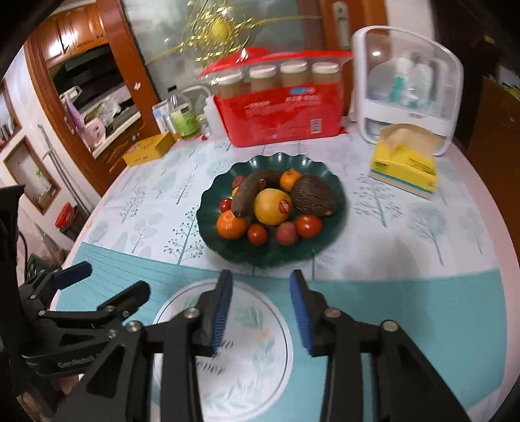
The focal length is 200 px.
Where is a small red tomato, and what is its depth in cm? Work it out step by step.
Pixel: (309, 226)
Edge pixels: (295, 226), (322, 226)
Size in pixels = 322 − 295 = 27 px
Actual size ≈ 3.6 cm
Depth = focal length × actual size / size in pixels = 200 × 3.6 / 27 = 26.7 cm
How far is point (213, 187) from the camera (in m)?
0.36
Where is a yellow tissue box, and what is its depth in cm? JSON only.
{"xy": [150, 148], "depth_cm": 53.2}
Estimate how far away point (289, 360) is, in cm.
18.6
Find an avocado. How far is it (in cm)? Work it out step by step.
Pixel: (313, 197)
Edge pixels: (292, 189), (337, 201)
Size in pixels = √((337 − 292)² + (201 − 189)²) = 47 px
Actual size ≈ 6.6 cm
Depth = focal length × actual size / size in pixels = 200 × 6.6 / 47 = 28.1 cm
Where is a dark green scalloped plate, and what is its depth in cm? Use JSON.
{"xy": [269, 254], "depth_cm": 26.8}
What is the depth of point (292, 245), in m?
0.27
